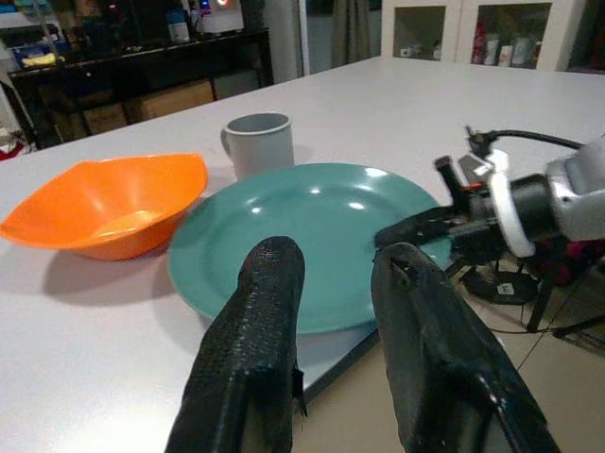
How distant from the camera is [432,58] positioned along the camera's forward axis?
1461 mm

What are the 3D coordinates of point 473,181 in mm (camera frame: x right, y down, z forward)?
(133, -37, 308)

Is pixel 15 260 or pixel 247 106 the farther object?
pixel 247 106

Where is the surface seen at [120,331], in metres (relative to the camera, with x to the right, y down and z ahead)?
(-0.142, 0.080, 0.294)

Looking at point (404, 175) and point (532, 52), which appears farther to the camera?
point (532, 52)

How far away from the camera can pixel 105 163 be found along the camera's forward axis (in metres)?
0.45

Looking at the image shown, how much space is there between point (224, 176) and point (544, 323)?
1009 mm

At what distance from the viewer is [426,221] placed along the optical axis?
0.30 m

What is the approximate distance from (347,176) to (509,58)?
117.2 centimetres

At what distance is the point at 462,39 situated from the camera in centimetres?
129.6

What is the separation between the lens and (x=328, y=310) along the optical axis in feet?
0.92

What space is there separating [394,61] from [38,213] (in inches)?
37.12

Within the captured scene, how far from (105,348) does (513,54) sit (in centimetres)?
143.5

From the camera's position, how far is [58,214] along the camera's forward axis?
0.40 meters

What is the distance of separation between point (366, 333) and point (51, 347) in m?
0.23

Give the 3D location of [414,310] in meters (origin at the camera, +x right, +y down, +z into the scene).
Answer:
(0.020, 0.015, 0.071)

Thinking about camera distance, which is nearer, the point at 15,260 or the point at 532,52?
the point at 15,260

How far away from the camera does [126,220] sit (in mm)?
432

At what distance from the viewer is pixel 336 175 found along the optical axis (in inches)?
16.51

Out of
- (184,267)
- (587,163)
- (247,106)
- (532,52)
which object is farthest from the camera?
(532,52)

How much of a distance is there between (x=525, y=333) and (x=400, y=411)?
3.796ft

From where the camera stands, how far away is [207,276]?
0.31m

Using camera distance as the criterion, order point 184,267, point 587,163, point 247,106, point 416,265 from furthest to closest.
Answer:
point 247,106, point 184,267, point 587,163, point 416,265
